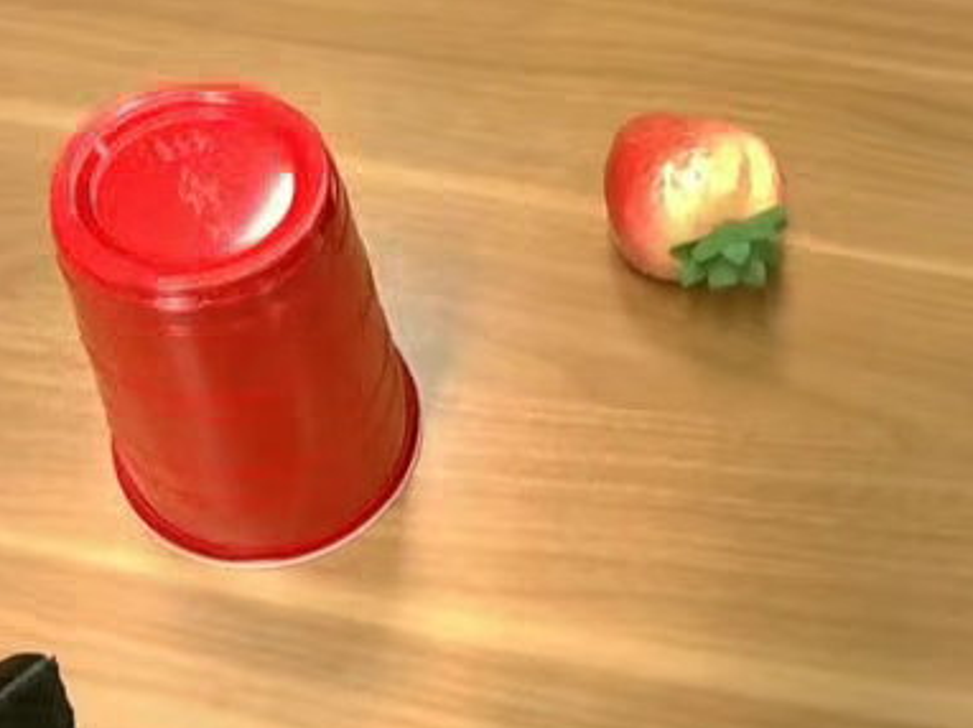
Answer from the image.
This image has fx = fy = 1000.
Q: open gripper how much for the red cup @ [245, 357]?
A: 69 millimetres.
